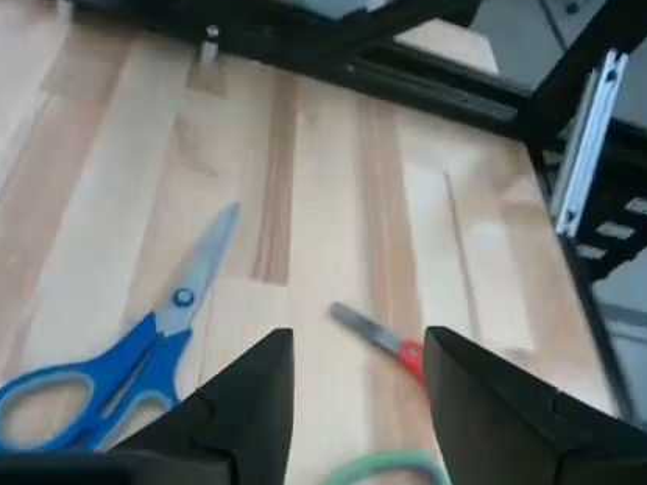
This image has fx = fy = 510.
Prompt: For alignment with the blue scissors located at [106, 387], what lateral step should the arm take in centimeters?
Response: 10.9 left

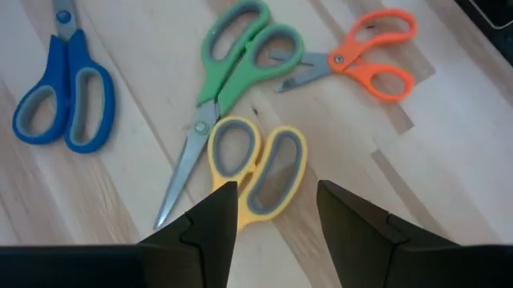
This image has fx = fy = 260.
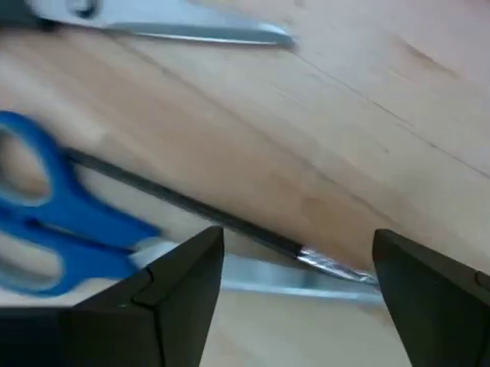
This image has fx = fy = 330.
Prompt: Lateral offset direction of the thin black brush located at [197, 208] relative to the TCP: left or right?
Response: left

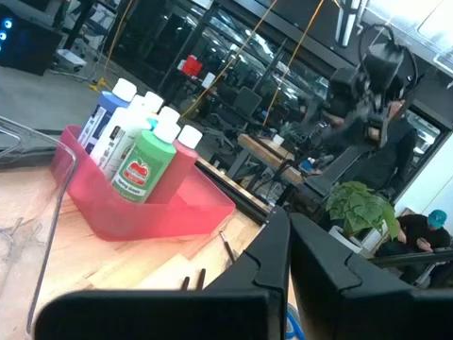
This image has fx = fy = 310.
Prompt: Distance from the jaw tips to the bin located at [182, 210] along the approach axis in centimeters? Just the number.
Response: 30.8

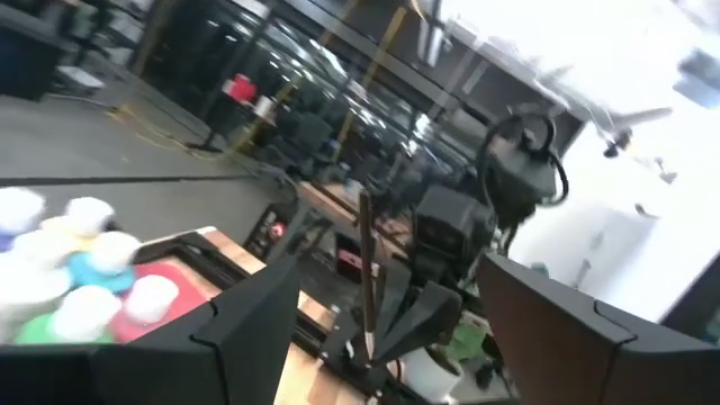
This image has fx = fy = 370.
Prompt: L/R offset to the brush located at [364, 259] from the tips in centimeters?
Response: 0.9 left

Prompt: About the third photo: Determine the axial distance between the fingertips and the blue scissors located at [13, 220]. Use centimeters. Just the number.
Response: 3.1

